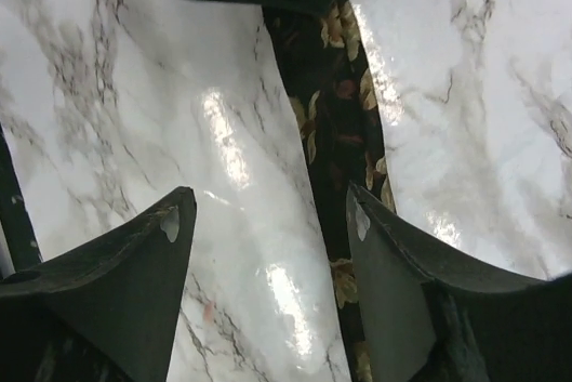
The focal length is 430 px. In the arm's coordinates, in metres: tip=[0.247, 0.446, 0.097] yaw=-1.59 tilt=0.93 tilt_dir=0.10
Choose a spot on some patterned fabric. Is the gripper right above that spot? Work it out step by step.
Patterned fabric: at (320, 52)
Where the gripper would land: (297, 184)
Offset right in the image: about 0.014 m
Offset up in the image: about 0.067 m
Image right, in the arm's axes = (cos(yaw), sin(yaw)) = (cos(-1.59), sin(-1.59)) = (-0.019, -1.000)
Image up, in the arm's axes = (-sin(yaw), cos(yaw)) = (1.000, -0.019)
Move = offset right * image right + offset up * image up = 0.014 * (-0.019, -1.000) + 0.067 * (1.000, -0.019) = (0.067, -0.015) m
Target = tip + move = (0.247, 0.446) + (0.067, -0.015) = (0.314, 0.431) m
Length of the move = sqrt(0.067^2 + (-0.015)^2) = 0.069 m
Lined up (within 0.02 m)? 0.069 >= 0.02, so no
